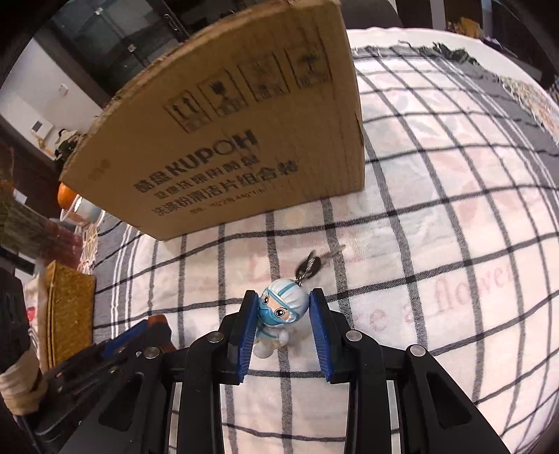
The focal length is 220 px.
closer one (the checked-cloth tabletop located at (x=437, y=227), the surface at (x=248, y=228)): The checked-cloth tabletop located at (x=437, y=227).
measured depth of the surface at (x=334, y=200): 0.178 m.
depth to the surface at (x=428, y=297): 0.126 m.
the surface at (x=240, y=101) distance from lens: 0.087 m.
